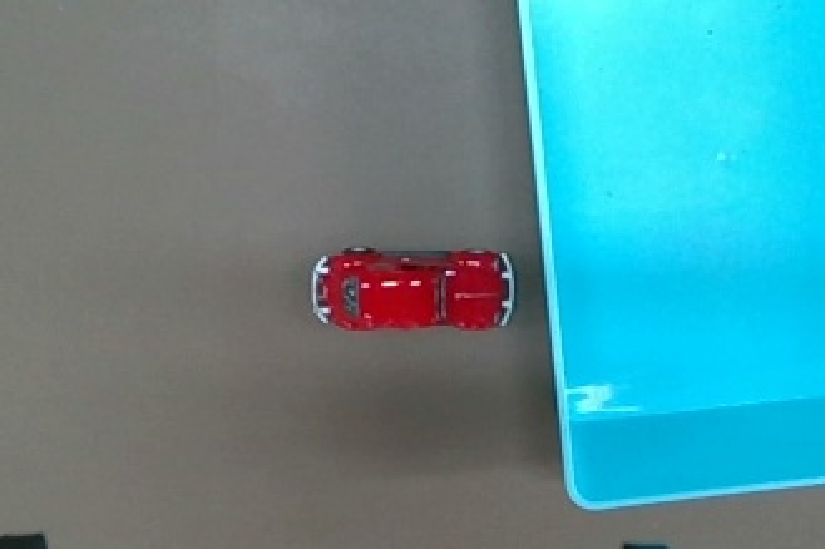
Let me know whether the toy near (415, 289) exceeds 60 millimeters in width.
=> No.
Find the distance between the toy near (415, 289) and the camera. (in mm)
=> 536 millimeters.
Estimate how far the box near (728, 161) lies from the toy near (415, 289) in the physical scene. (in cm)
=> 19.8 centimeters.
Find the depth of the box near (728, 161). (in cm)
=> 56.3 centimeters.
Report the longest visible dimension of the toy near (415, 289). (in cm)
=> 11.5 centimeters.
